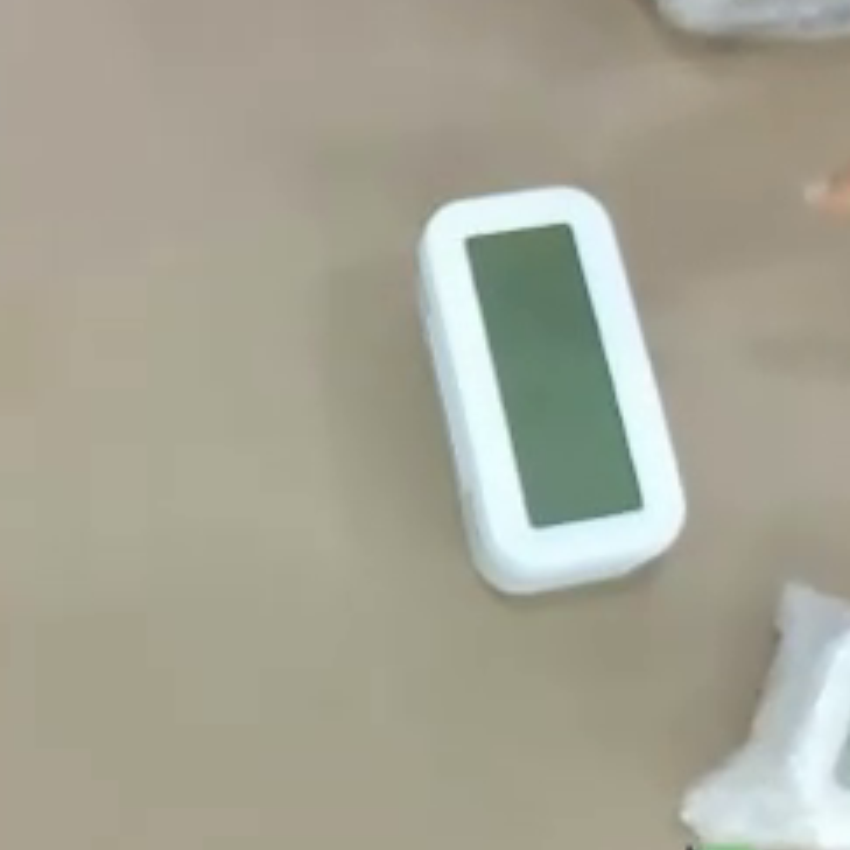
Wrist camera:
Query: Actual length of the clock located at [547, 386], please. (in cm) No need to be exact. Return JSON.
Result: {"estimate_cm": 14}
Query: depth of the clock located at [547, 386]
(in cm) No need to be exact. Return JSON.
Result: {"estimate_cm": 43}
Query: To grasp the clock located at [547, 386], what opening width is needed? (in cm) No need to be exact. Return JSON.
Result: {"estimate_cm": 7}
